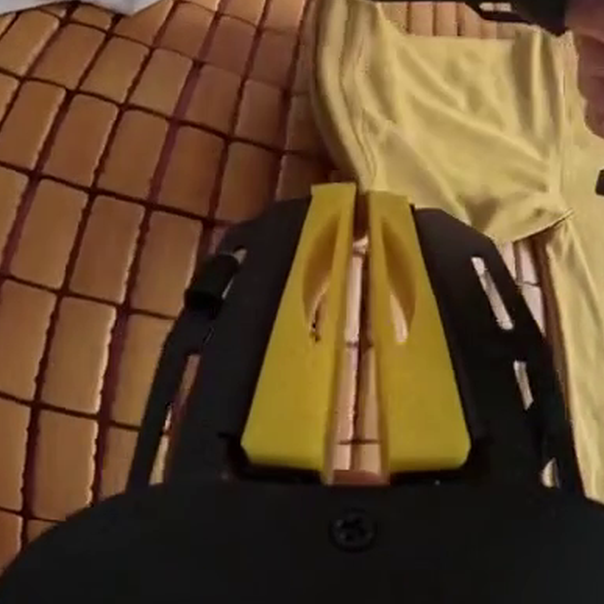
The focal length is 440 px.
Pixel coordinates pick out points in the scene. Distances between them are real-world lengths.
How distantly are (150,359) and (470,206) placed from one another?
211 mm

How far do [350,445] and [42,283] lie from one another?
15.6 cm

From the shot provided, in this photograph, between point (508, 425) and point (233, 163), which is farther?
point (233, 163)

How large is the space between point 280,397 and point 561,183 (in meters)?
0.344

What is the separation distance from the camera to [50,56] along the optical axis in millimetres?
191

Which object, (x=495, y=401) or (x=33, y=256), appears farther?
(x=33, y=256)

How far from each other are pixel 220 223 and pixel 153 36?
0.121 metres

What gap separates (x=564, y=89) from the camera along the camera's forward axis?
333 millimetres

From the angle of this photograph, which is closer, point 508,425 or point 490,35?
point 508,425

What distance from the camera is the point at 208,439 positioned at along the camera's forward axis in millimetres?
72

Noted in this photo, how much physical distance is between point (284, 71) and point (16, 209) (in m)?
0.171

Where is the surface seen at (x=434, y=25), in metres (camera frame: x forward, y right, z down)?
(0.309, 0.110, -0.232)

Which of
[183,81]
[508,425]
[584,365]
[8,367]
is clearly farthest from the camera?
[584,365]

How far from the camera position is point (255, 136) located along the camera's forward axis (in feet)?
0.741

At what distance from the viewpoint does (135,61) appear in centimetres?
20.9

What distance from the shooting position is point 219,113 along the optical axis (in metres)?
0.221

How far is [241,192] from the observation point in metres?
0.217

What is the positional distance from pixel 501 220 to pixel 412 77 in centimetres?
12.3

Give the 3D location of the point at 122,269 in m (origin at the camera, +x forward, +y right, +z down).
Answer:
(0.191, -0.081, -0.012)

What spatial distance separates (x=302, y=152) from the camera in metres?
0.234

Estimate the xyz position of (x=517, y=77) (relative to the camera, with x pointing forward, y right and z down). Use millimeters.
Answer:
(324, 193, -196)

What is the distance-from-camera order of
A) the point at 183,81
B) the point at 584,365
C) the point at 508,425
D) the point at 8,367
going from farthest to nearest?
the point at 584,365
the point at 183,81
the point at 8,367
the point at 508,425

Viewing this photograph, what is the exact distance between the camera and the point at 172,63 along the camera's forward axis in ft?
0.710
